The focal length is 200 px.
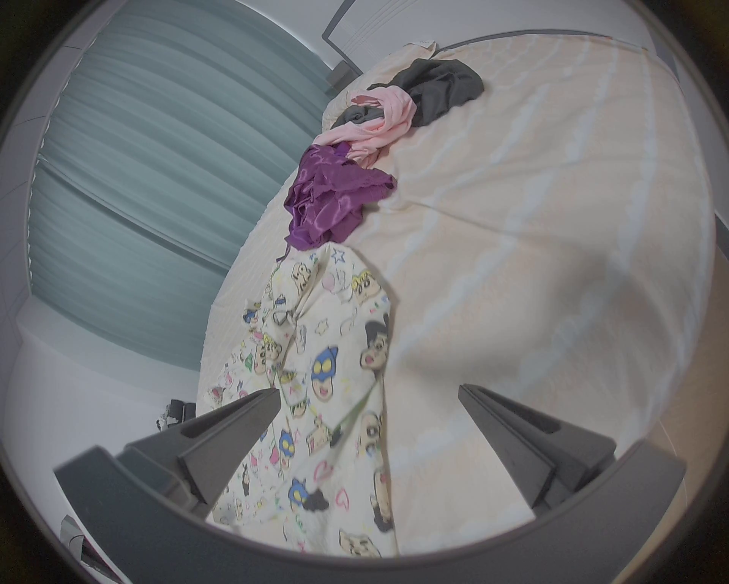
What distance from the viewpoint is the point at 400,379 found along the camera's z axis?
149 mm

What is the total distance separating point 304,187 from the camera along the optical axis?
332 mm

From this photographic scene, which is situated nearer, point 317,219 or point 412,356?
point 412,356

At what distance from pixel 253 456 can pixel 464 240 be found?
0.421m

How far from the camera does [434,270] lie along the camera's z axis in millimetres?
167

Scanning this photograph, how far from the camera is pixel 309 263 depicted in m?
0.260

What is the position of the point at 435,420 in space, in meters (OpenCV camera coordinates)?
(0.051, 0.090, 0.118)

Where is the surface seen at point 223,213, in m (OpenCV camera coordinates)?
(-1.048, -0.586, 1.214)

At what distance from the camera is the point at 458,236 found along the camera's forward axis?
0.531 ft

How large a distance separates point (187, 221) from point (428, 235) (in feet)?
5.668

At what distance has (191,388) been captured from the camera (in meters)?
1.729

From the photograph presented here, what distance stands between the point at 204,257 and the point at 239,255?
0.557m

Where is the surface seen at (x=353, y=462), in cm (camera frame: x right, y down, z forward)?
(-0.9, 14.8, 13.9)

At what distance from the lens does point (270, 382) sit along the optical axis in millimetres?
267

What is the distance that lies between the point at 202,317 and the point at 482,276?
2.224 m

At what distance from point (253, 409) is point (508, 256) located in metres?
0.181

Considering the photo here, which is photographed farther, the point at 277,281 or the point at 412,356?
the point at 277,281

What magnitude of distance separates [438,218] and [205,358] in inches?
47.66

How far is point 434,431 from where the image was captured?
0.116m

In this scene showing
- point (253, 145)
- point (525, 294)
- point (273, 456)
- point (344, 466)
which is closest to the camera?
point (525, 294)

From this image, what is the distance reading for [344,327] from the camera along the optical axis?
21.6 centimetres

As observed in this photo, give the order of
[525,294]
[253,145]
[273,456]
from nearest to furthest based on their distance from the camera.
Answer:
[525,294]
[273,456]
[253,145]
